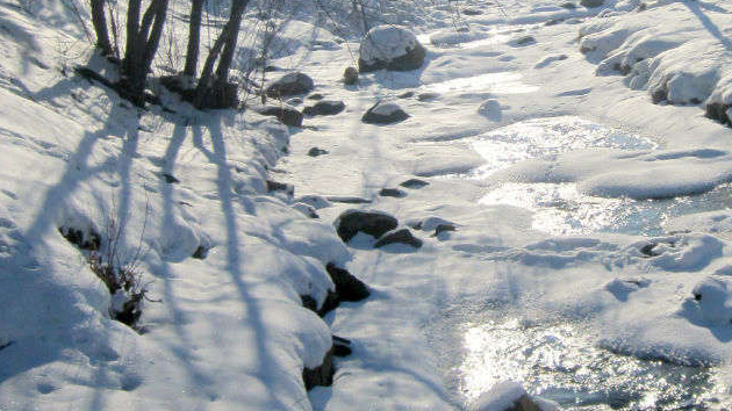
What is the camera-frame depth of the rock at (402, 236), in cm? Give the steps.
Edges: (375, 241), (423, 242)
Real size across the line of sight: about 36.9 cm
Apparent size = sqrt((423 - 375)^2 + (242 - 241)^2) = 48 px
Focal length: about 950 px
Distance = focal length * real size / apparent size = 950 * 36.9 / 48 = 730.3 cm
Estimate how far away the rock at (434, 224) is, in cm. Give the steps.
Edges: (411, 225), (456, 225)
Real size across the line of sight: about 37.1 cm
Apparent size = 456 - 411 = 45 px
Distance = focal length * real size / apparent size = 950 * 37.1 / 45 = 783.2 cm
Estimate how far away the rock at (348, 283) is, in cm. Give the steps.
Edges: (326, 264), (369, 295)
Real size across the line of sight: about 36.4 cm
Apparent size = sqrt((369 - 326)^2 + (295 - 264)^2) = 53 px
Distance = focal length * real size / apparent size = 950 * 36.4 / 53 = 652.5 cm
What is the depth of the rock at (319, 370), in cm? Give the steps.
Edges: (331, 343), (331, 384)
Real size across the line of sight: about 22.7 cm
Apparent size = 384 - 343 = 41 px
Distance = focal length * real size / apparent size = 950 * 22.7 / 41 = 526.0 cm
